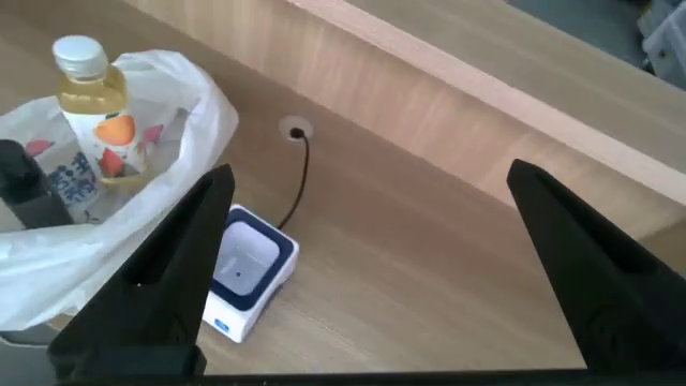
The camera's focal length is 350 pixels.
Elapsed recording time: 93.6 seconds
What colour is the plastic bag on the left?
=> The plastic bag is white.
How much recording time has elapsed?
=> The elapsed recording time is 93.6 seconds.
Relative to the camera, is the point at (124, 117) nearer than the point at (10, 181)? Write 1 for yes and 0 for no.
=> 0
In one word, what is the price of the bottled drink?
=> Unknown
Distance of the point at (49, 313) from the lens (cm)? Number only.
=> 32.7
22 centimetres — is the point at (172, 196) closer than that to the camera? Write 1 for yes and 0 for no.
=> 0
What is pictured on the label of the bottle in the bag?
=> The label has pictures of orange and red fruit on it.
